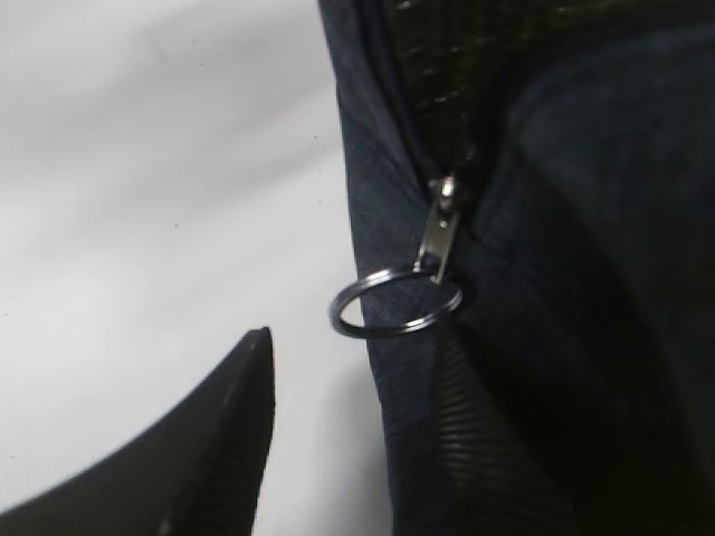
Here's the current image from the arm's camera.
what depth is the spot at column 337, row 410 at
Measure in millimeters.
178
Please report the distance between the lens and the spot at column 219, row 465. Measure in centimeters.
7.6
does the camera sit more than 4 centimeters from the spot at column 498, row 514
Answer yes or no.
Yes.
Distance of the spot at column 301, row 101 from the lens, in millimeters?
254
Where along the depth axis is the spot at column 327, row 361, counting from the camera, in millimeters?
187
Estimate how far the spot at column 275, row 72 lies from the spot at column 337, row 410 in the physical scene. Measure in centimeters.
16.7
